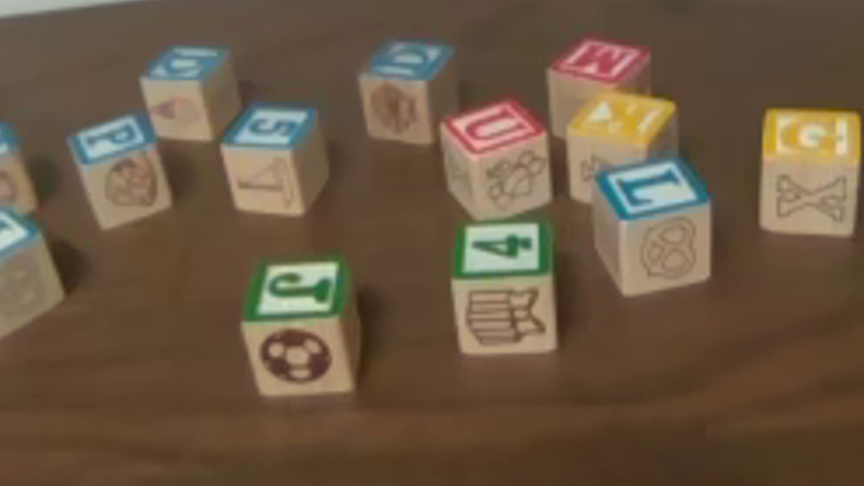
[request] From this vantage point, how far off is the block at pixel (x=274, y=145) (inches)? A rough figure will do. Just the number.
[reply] 17
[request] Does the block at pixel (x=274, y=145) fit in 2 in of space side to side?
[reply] yep
